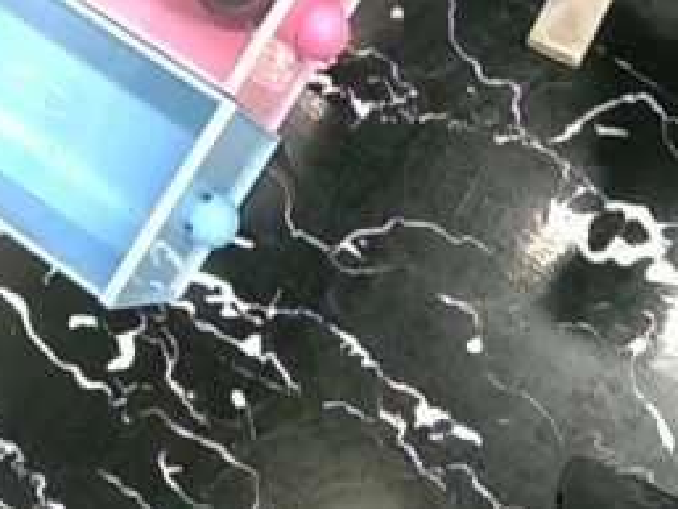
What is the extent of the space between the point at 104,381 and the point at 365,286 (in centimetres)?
10.7

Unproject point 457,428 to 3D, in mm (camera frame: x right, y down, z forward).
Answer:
(44, 65, 379)

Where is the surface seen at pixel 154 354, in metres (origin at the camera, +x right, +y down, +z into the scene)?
(-0.071, 0.039, 0.391)

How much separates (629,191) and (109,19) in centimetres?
19.1

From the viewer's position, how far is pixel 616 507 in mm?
128

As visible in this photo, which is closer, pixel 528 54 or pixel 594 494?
pixel 594 494

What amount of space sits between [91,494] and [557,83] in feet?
0.768

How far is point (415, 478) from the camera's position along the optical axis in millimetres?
379

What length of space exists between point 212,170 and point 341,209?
6.9 cm

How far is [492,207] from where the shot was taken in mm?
384

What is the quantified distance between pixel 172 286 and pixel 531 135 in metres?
0.142

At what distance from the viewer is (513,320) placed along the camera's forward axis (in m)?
0.380

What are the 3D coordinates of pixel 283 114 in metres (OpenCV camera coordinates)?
(-0.021, -0.051, 0.385)

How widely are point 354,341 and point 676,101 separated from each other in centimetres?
14.4

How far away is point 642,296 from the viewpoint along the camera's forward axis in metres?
0.377

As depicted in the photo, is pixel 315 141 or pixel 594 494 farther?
pixel 315 141

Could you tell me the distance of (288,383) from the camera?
38.6cm

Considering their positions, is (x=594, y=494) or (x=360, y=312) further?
(x=360, y=312)

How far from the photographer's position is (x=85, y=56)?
396 mm

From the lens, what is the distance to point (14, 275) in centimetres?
39.9

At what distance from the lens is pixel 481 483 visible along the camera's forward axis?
37.7 centimetres
